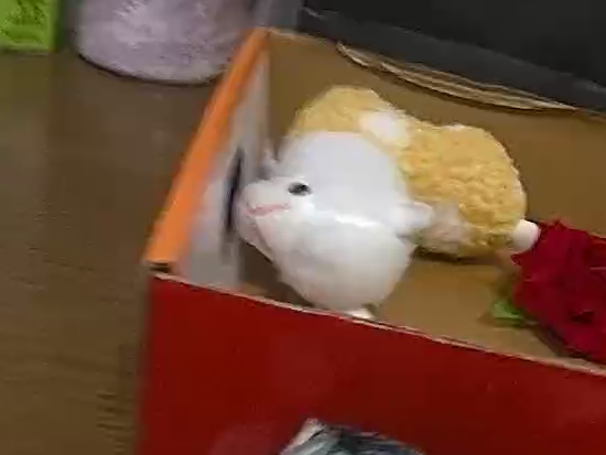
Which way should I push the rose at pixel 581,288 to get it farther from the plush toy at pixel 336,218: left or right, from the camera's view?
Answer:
right
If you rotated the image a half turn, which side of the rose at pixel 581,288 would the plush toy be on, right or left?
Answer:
right
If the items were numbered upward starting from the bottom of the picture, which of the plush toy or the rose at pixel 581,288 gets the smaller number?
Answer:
the rose
